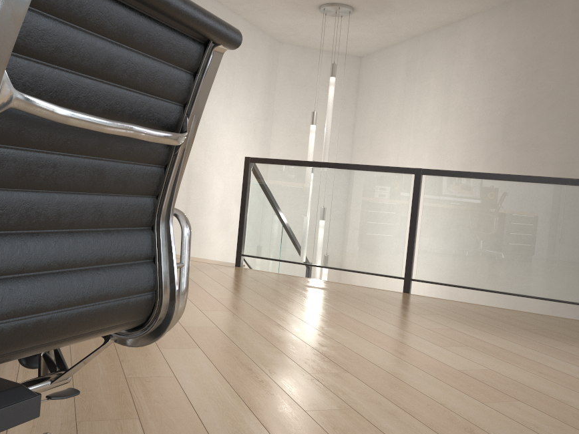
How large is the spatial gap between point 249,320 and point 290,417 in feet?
4.48

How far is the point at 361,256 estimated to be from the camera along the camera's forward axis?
4934mm

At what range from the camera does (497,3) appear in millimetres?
5724

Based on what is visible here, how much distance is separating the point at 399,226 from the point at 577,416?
2707mm

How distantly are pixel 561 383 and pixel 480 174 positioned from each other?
7.30 feet

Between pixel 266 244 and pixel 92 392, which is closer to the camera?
pixel 92 392

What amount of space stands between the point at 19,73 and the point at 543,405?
2210 millimetres

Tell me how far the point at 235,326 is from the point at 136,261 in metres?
2.08

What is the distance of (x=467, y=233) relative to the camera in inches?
181

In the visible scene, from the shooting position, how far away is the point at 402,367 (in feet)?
8.54

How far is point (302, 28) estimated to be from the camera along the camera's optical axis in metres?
7.12

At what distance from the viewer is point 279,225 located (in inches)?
206

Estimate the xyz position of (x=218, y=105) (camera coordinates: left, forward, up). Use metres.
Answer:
(0.80, 6.59, 1.24)

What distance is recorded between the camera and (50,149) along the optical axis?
2.66 ft

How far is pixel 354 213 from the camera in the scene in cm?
496

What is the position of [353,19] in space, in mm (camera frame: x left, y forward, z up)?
(-713, 6611, 2200)

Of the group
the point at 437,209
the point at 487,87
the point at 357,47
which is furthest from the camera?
the point at 357,47

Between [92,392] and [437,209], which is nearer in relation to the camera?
[92,392]

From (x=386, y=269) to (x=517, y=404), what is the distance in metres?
2.62

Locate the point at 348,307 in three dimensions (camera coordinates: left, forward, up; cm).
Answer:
(-39, 391, -59)

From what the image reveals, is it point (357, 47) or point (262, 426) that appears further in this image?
point (357, 47)

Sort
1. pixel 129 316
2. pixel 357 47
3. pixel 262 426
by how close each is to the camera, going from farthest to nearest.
1. pixel 357 47
2. pixel 262 426
3. pixel 129 316

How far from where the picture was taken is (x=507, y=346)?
10.5 ft
